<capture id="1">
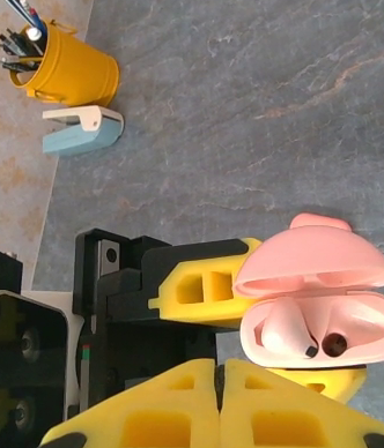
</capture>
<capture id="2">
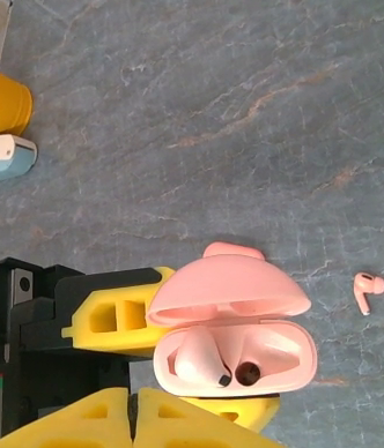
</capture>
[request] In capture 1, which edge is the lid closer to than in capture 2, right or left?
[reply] right
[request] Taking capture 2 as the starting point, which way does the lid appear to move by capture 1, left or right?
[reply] right
